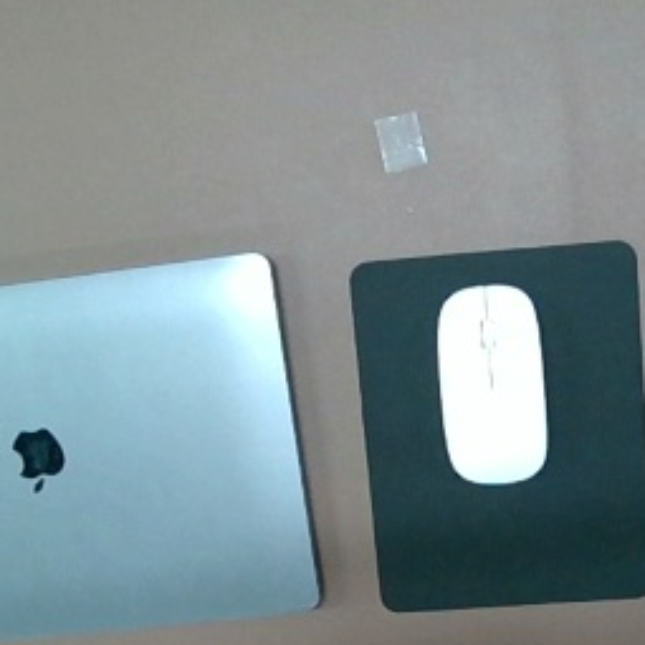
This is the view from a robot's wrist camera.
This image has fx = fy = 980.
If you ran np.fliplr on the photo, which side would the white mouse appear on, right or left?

left

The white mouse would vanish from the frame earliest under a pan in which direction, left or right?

left

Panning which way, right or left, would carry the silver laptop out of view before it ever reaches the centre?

right

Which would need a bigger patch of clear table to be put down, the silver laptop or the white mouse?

the silver laptop

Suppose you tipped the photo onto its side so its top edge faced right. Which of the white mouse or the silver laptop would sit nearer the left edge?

the silver laptop

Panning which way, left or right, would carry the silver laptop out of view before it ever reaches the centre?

right

